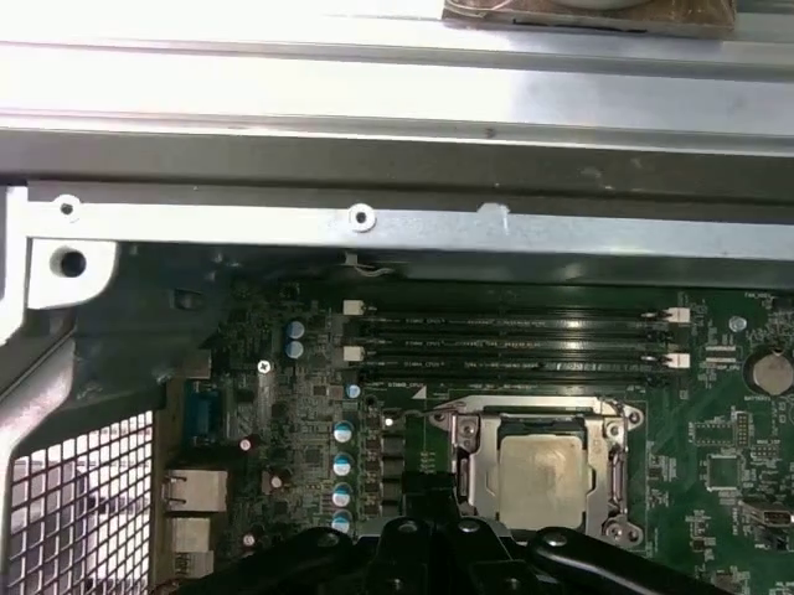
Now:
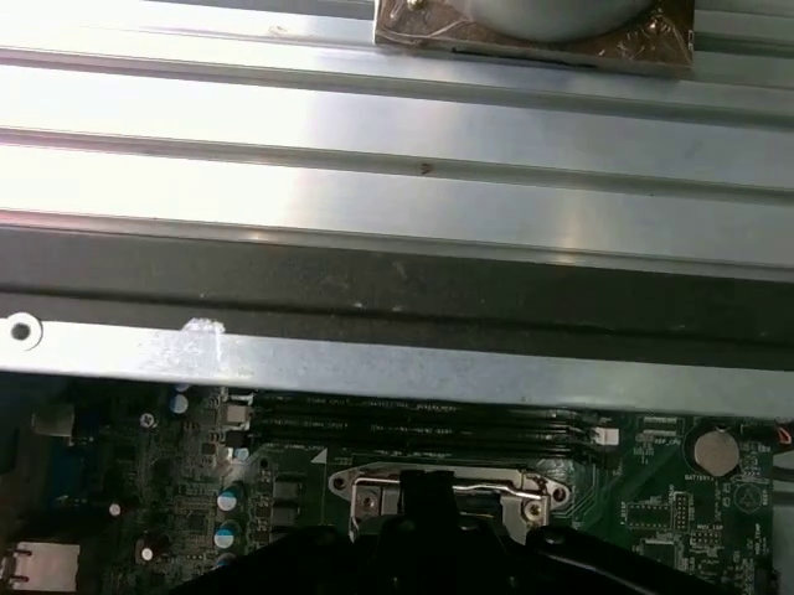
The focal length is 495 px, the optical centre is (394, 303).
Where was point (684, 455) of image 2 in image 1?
[743, 379]
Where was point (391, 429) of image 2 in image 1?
[483, 365]
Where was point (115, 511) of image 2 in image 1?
[246, 446]
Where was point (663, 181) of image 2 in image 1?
[709, 136]
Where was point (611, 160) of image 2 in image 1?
[661, 118]
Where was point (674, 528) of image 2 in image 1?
[736, 444]
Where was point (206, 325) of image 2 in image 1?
[495, 208]
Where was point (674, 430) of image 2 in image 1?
[734, 357]
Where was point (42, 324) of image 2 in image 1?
[375, 211]
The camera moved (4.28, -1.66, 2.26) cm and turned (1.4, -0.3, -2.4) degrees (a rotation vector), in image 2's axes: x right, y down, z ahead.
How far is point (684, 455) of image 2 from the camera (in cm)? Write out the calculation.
In image 1: (743, 379)
Lens distortion: small
Without the rotation = (743, 379) rotated by (-1.4, 0.3, 2.4) degrees = (745, 406)
Shift in x = 745 - 684 = 61 px
Pixels from centre = 745 - 394 = 351 px
Depth = (focal length * move right - pixels from centre * move ahead) / shift = (495 * 4.28 - 351 * 2.26) / 61 = (2118.6 - 793.26) / 61 = 1325.34 / 61 = 21.7 cm
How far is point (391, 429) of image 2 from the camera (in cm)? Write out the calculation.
In image 1: (483, 365)
Lens distortion: small
Without the rotation = (483, 365) rotated by (-1.4, 0.3, 2.4) degrees = (483, 381)
Shift in x = 483 - 391 = 92 px
Pixels from centre = 483 - 394 = 89 px
Depth = (focal length * move right - pixels from centre * move ahead) / shift = (495 * 4.28 - 89 * 2.26) / 92 = (2118.6 - 201.14) / 92 = 1917.46 / 92 = 20.8 cm
